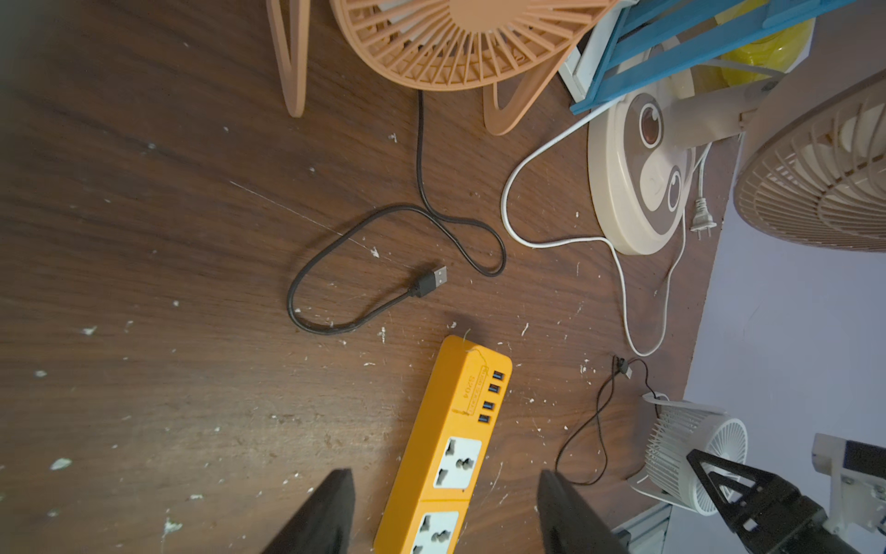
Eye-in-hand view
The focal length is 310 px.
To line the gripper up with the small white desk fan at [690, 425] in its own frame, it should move 11.9 in right and 8.4 in down.
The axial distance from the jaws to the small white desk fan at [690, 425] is 8.2 in.
